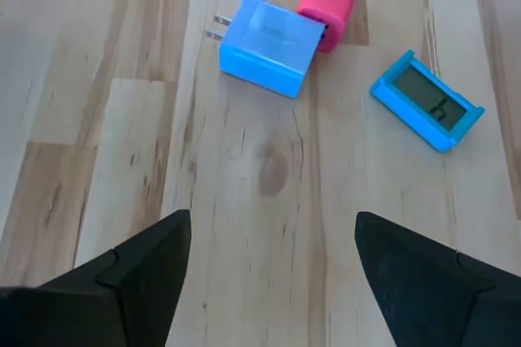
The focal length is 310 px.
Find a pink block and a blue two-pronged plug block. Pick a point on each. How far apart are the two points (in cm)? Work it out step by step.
Pink block: at (326, 16), depth: about 19.2 cm
Blue two-pronged plug block: at (268, 48), depth: about 18.7 cm
Difference in the image plane: about 4.2 cm
Depth difference = 19.2 - 18.7 = 0.5 cm
Straight-line distance = sqrt(difference in the image plane^2 + depth difference^2) = sqrt(4.2^2 + 0.5^2) = 4.2 cm
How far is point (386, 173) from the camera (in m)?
0.198
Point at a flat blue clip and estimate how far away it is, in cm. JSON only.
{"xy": [427, 100], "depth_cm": 20.0}
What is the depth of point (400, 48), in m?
0.225
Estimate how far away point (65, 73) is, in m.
0.206
